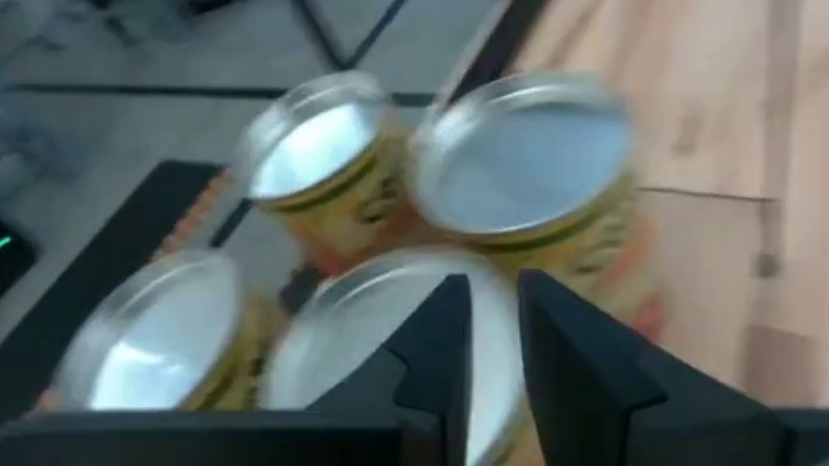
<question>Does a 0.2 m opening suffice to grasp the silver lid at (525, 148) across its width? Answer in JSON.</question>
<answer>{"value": true}</answer>
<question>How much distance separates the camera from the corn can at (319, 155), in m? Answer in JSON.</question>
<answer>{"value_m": 0.217}</answer>
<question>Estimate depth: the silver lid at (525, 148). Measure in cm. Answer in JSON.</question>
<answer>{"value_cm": 17.9}</answer>
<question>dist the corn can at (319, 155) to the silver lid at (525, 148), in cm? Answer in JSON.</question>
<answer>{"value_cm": 8.1}</answer>
